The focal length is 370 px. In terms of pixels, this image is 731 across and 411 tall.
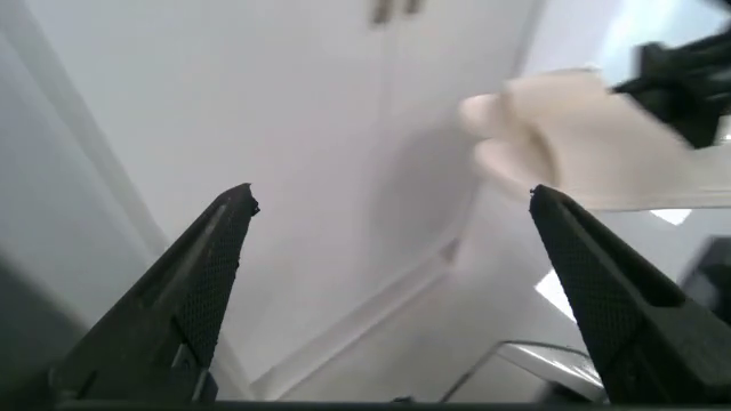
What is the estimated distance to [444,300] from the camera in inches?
32.76

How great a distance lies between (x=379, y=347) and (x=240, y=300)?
0.388 metres

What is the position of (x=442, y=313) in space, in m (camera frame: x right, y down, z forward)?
(0.169, 0.225, 0.812)

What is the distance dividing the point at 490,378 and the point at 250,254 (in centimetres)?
56.4

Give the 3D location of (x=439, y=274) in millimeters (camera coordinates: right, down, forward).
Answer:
(174, 150, 873)

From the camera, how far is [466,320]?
2.644 feet

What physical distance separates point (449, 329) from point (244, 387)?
41.8 centimetres

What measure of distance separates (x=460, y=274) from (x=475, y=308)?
0.087 metres

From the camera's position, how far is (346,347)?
29.85 inches

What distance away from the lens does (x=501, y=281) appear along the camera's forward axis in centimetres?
87.1

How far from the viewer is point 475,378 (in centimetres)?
72.8

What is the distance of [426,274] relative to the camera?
87.1cm

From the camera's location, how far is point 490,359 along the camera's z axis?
754mm

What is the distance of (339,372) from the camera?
0.725 meters

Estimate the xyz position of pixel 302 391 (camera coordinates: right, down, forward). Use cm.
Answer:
(-11.9, 34.1, 70.2)

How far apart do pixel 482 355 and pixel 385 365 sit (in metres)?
0.201

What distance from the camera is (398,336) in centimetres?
77.7

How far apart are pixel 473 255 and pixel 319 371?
0.450 m
